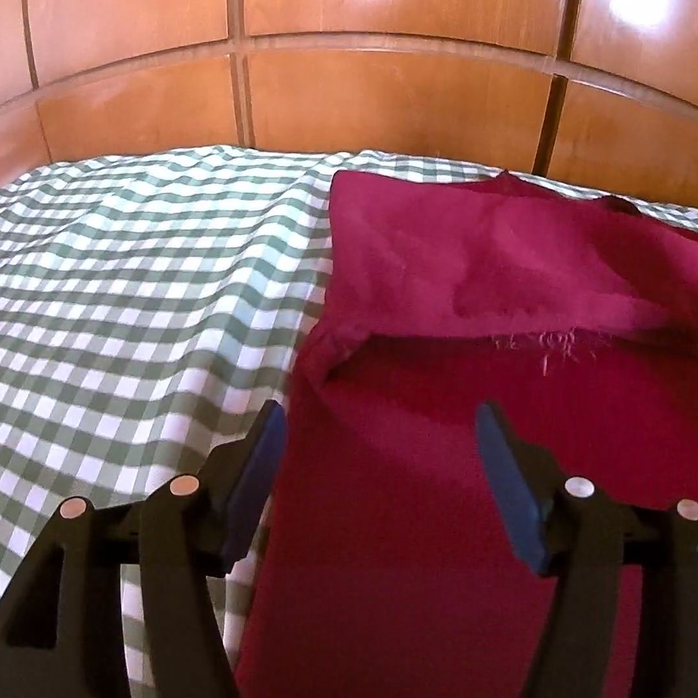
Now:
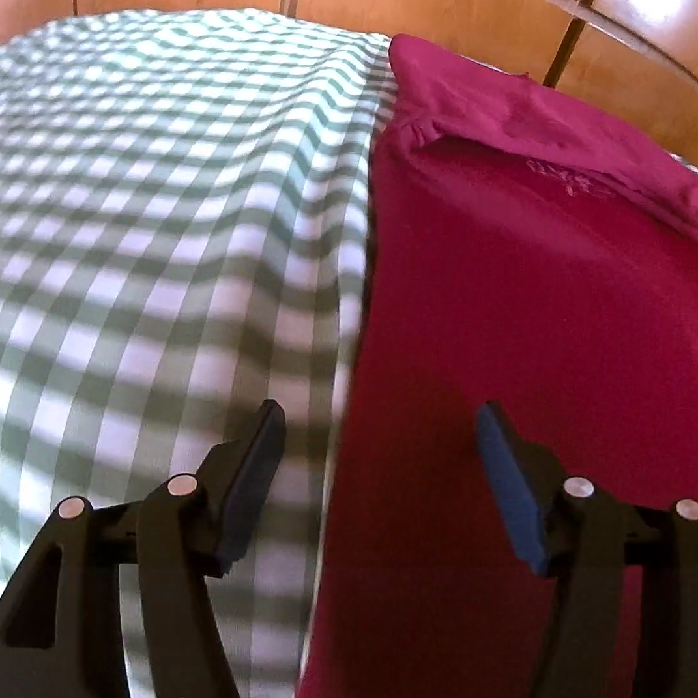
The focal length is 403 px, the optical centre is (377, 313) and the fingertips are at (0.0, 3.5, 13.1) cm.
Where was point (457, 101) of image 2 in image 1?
[394, 274]
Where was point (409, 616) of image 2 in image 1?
out of view
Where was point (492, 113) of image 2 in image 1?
[440, 278]
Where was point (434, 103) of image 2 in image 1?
[364, 284]
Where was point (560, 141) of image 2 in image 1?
[527, 304]
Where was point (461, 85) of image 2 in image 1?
[405, 237]
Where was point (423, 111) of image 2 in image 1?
[348, 308]
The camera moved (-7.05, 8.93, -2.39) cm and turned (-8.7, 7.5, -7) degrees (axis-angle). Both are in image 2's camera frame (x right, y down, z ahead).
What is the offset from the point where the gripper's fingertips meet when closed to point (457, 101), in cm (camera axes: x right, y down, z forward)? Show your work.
Same point in image 1: (394, 274)
Lens distortion: too large to triangulate
Estimated depth ~ 24.4 cm
Right of the camera ~ 5.5 cm
Down from the camera ~ -14.5 cm
Offset = (right, down, depth) - fingertips = (5.5, -14.5, 24.4) - (0.0, 3.5, 13.1) = (5.5, -18.0, 11.3) cm
Is that point where the fingertips would close? no
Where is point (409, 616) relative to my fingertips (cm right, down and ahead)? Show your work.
Same point in image 1: out of view, so can't triangulate
Estimated depth ~ 8.5 cm
Right of the camera ~ 0.9 cm
Down from the camera ~ 8.1 cm
Offset = (right, down, depth) - fingertips = (0.9, 8.1, 8.5) - (0.0, 3.5, 13.1) = (0.9, 4.6, -4.6) cm
Is that point where the fingertips would close? no
